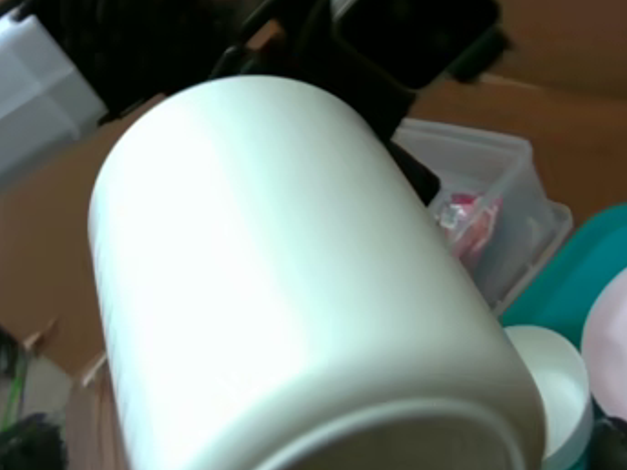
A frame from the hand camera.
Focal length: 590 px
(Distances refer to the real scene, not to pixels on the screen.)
Next, the distance between the spot at [115, 168] and the spot at [622, 316]. No need to be exact.

about 44 centimetres

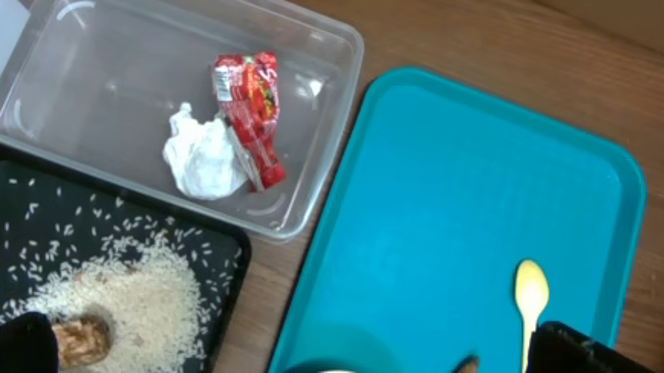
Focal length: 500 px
Next, the distance between the spot at [150, 191] and the spot at [491, 58]. No need to be exact.

about 38 centimetres

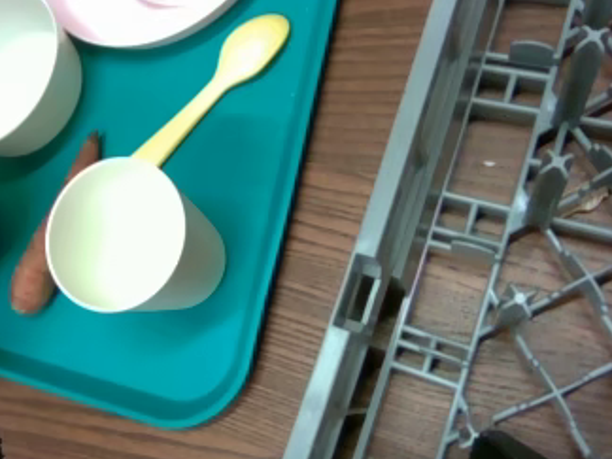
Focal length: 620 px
Next, the distance between the spot at [123, 89] and the spot at [456, 388]. No need to be exact.

about 28 centimetres

